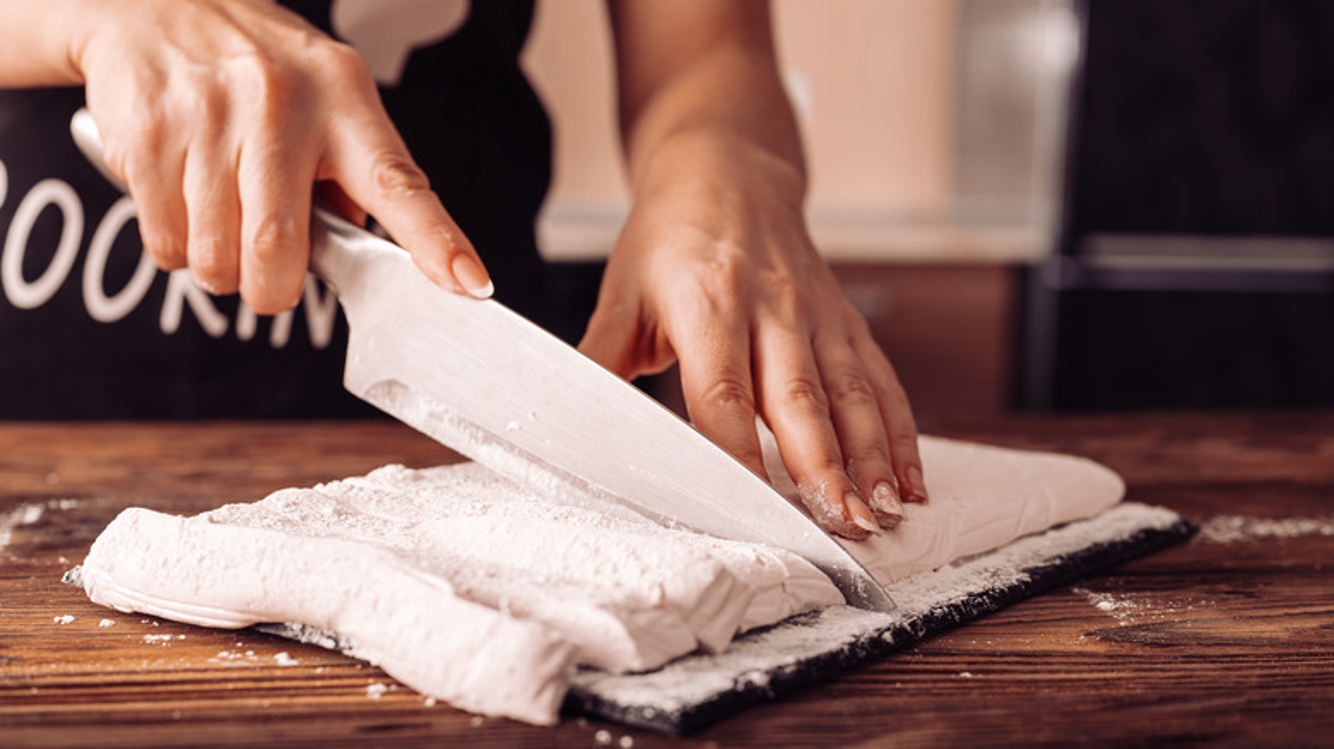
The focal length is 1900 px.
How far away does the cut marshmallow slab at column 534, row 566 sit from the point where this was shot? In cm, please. 55.9 cm from the camera.
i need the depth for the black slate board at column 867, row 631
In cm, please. That's 56.2 cm.
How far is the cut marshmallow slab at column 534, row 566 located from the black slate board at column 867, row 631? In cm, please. About 10.0 cm, straight-line.
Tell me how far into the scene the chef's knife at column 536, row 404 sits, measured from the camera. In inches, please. The depth is 25.0 in.
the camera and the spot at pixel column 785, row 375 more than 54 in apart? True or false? false
